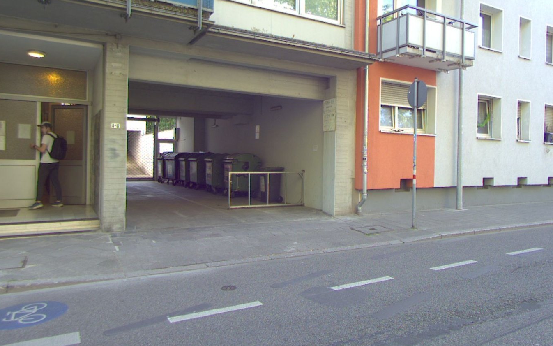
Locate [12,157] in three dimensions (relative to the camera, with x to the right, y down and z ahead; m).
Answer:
(-5.72, -0.32, 8.97)

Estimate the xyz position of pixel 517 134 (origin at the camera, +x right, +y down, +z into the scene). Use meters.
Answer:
(8.51, -1.29, 13.93)

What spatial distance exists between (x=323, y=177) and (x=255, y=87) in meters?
2.79

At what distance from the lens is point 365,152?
1027 cm

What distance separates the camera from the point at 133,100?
12.6 metres

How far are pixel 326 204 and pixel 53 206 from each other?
6.28 m

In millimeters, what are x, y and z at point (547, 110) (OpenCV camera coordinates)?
(10219, -2270, 14847)

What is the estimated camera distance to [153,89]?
12.9 m

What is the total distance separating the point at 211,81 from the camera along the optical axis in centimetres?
895

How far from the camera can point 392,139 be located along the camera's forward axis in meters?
10.7

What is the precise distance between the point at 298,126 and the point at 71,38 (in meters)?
6.23

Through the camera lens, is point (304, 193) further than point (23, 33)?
Yes

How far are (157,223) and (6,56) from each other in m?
4.87

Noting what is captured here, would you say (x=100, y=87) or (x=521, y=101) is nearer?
(x=100, y=87)

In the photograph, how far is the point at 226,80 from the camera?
9.14 meters

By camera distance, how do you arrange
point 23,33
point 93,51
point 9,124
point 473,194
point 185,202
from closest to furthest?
point 23,33, point 93,51, point 9,124, point 185,202, point 473,194

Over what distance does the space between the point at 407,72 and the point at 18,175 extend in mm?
9782

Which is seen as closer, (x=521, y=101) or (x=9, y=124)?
(x=9, y=124)

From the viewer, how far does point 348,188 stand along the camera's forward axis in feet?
33.7

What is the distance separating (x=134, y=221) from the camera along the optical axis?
8146mm

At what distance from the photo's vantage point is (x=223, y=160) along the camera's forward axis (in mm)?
13870

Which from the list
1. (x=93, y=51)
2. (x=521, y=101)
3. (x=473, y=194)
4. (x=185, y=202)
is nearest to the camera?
(x=93, y=51)

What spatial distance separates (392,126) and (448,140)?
1.96 metres
